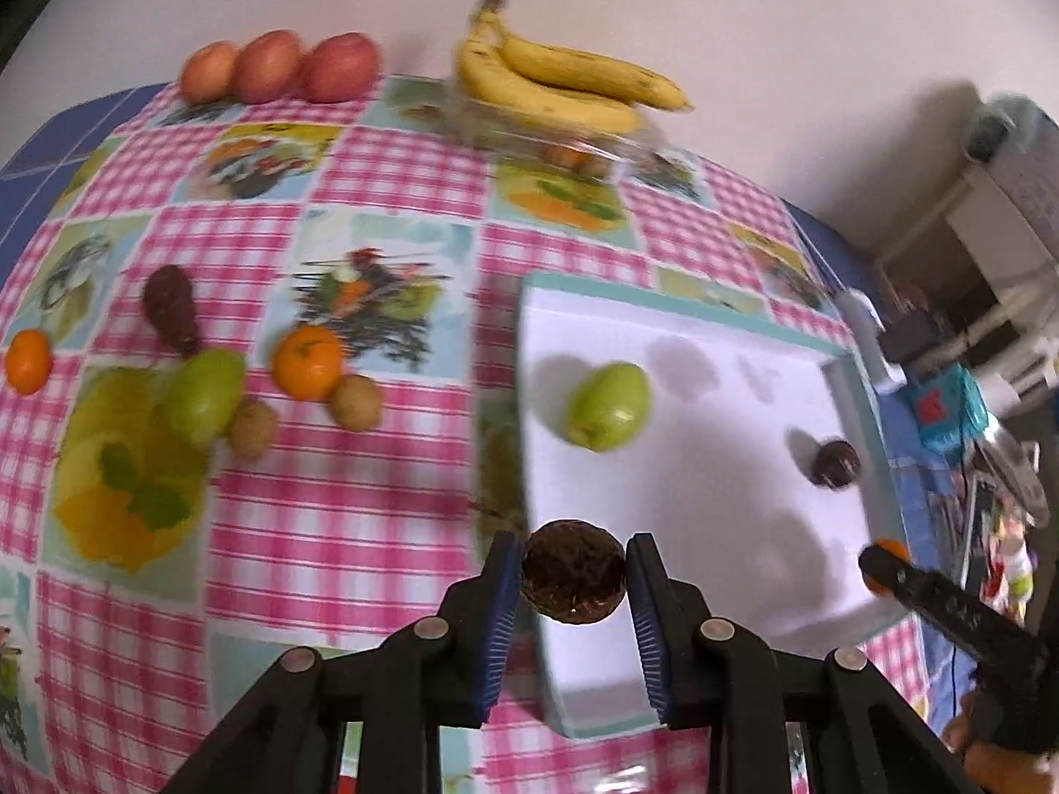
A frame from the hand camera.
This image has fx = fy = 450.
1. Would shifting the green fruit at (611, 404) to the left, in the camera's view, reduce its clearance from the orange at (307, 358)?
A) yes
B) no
A)
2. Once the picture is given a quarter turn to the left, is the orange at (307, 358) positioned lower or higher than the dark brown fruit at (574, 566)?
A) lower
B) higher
A)
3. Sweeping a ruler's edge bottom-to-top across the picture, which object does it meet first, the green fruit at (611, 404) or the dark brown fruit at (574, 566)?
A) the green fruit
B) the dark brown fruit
B)
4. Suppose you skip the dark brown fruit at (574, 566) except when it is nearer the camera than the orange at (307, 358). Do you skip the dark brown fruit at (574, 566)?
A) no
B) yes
A)
